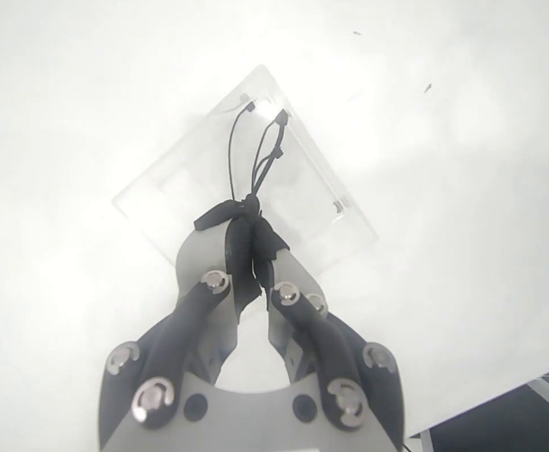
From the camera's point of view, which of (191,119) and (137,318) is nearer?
(191,119)

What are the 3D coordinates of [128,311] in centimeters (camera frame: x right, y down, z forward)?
(-11.5, 6.7, 18.8)

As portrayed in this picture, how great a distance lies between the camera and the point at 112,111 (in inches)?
5.63

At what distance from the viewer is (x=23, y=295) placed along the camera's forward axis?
0.18m

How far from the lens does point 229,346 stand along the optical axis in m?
0.10

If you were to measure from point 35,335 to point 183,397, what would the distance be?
0.23 meters

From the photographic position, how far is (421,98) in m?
0.15

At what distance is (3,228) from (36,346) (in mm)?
107

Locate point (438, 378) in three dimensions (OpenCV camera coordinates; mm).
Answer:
(127, 121, 212)

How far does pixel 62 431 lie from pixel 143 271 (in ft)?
0.71

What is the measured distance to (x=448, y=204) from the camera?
0.17 metres

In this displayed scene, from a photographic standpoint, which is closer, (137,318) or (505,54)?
(505,54)

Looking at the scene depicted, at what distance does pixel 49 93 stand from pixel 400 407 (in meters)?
0.22

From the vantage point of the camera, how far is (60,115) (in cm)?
14.3

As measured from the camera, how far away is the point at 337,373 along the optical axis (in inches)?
2.58

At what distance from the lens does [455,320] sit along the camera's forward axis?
193 mm

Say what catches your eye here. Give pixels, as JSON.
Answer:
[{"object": "thin black zip tie", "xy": [266, 163]}, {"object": "clear flat plate", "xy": [322, 196]}]
